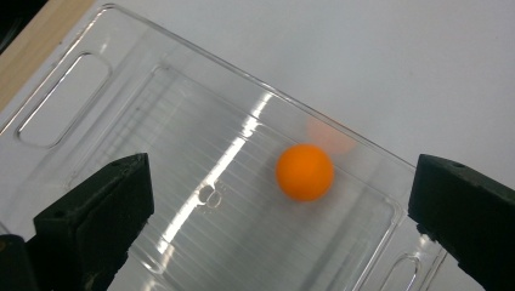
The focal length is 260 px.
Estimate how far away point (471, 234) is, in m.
0.069
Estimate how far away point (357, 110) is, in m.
0.220
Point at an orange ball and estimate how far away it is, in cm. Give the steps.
Location: (305, 172)
Edge pixels: (276, 172), (333, 172)
Apparent size = 333 − 276 = 57 px
Physical size ≈ 3.8 cm
Distance from the camera = focal length × physical size ÷ apparent size = 260 × 3.8 ÷ 57 = 17.3 cm
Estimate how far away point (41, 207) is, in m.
0.248
